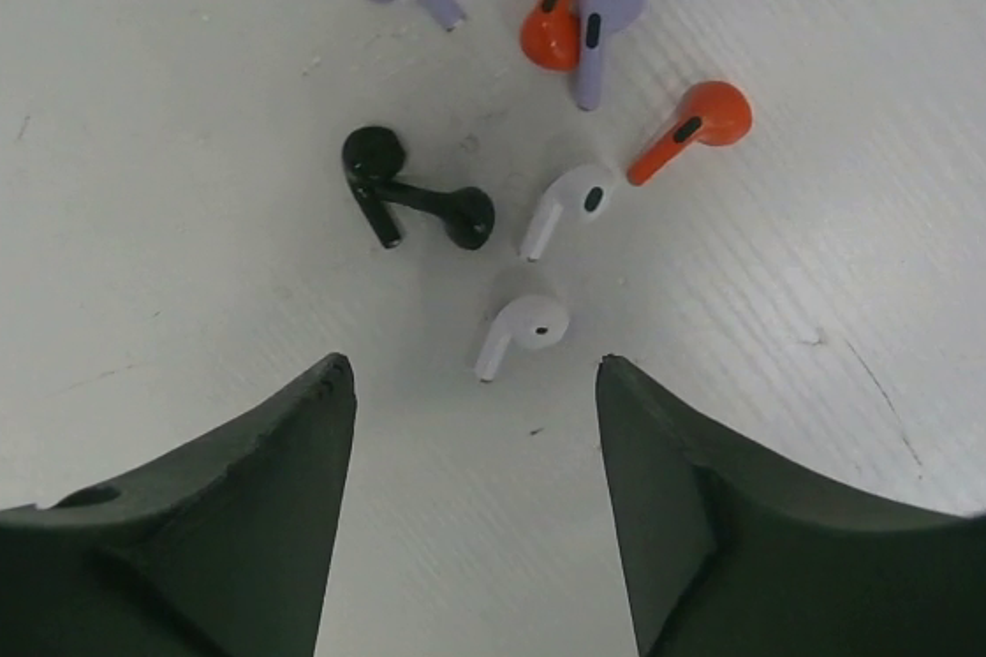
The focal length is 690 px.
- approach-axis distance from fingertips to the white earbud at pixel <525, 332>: 0.03 m
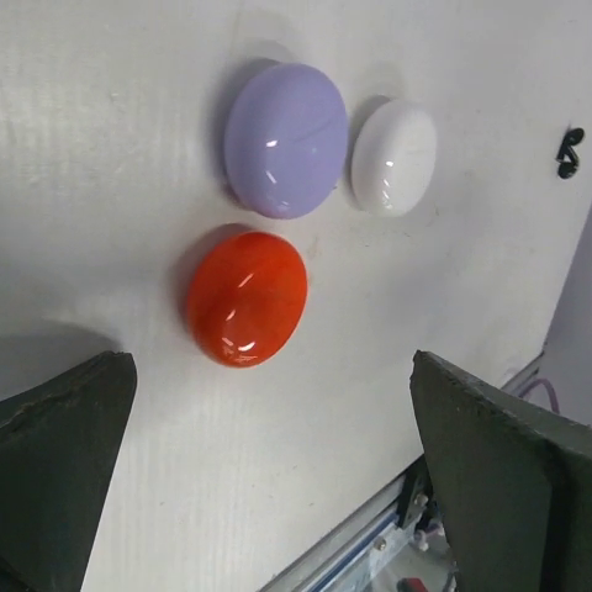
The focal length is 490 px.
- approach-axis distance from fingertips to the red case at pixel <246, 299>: 0.02 m
